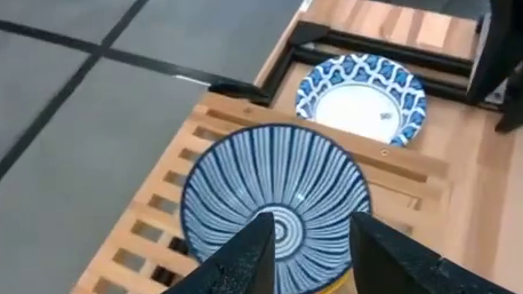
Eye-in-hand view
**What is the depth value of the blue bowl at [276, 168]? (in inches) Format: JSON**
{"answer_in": 10.6}

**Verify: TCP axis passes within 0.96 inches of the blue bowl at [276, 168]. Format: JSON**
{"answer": false}

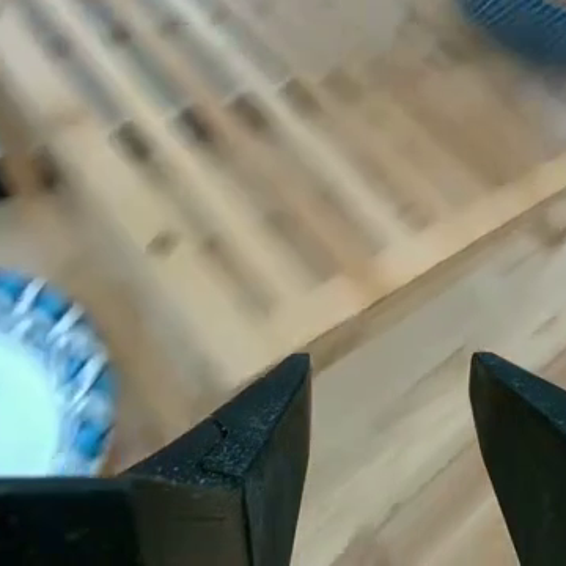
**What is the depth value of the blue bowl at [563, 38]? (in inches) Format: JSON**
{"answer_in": 10.4}

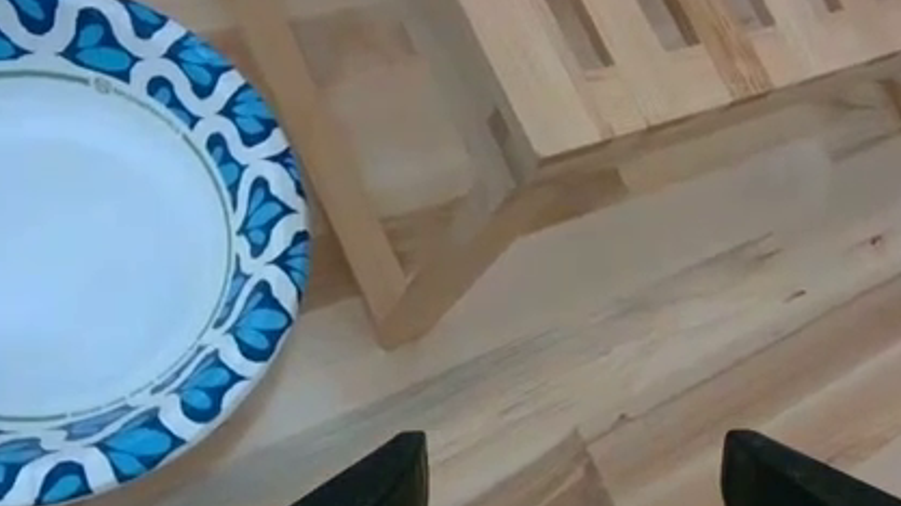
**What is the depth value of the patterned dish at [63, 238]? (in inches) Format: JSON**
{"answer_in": 10.0}

